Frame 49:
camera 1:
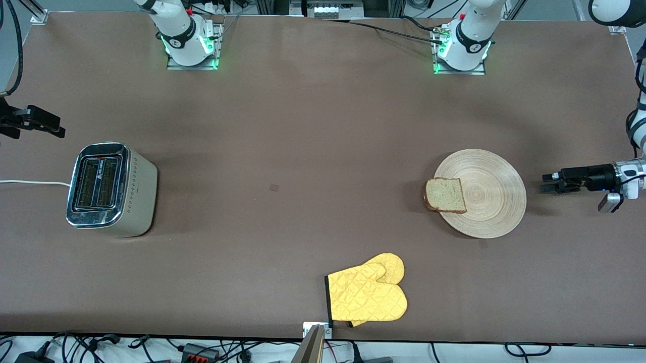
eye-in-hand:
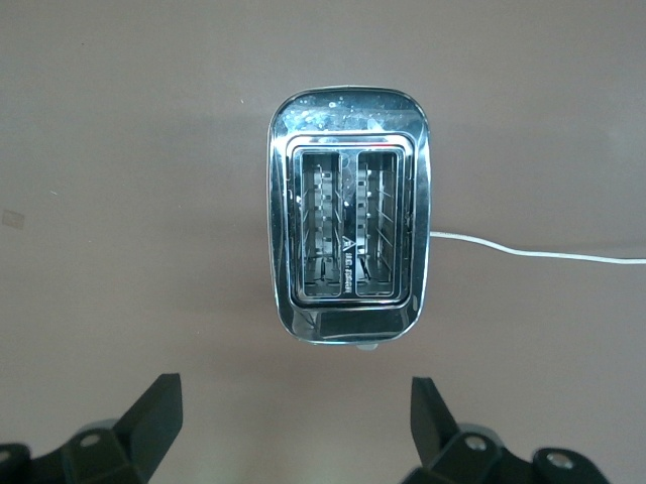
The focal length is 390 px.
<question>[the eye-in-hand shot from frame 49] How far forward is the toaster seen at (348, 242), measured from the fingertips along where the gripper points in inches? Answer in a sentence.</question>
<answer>The axial distance from the jaws to the toaster seen at (348, 242) is 8.7 inches.</answer>
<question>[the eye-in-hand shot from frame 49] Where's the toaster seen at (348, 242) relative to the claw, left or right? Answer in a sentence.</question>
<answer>The toaster seen at (348, 242) is positioned to the gripper's right.</answer>
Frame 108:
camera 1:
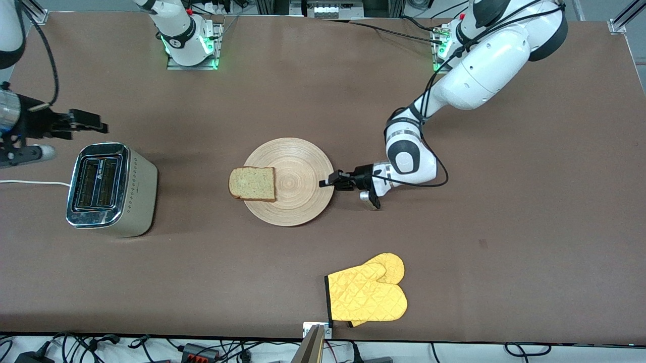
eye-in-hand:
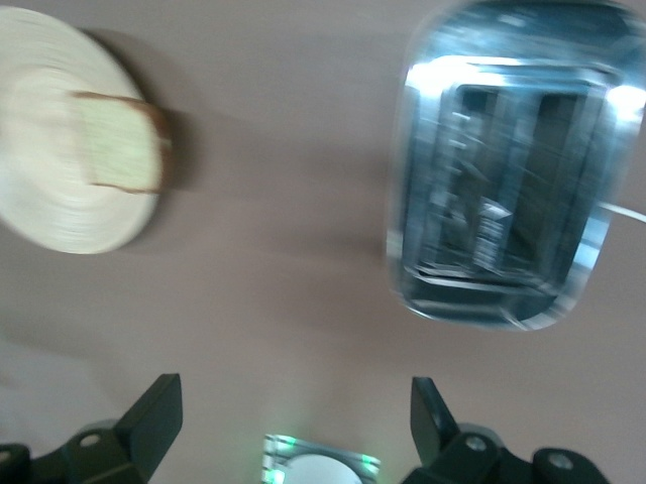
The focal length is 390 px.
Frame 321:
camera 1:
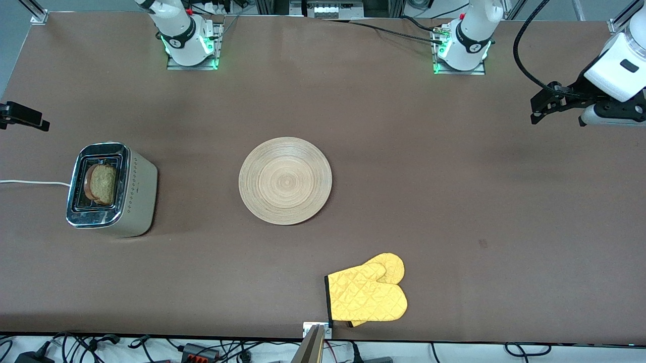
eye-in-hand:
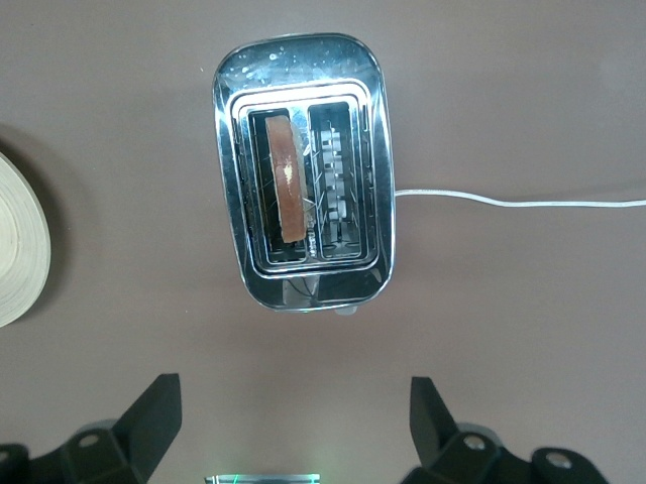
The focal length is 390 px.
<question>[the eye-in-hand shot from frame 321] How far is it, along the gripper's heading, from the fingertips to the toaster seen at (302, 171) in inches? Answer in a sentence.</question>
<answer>The gripper's remaining advance to be level with the toaster seen at (302, 171) is 6.9 inches.</answer>
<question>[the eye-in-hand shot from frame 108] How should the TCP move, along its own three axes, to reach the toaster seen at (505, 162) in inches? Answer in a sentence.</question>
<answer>The TCP reaches the toaster seen at (505, 162) after a tool-frame translation of 5.7 inches to the right, 4.1 inches up and 5.3 inches forward.</answer>
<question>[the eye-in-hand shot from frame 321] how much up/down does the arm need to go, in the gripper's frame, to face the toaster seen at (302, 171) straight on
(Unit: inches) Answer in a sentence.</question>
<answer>The vertical component of the toaster seen at (302, 171)'s offset from the gripper axis, in the wrist image, is 3.9 inches up.</answer>
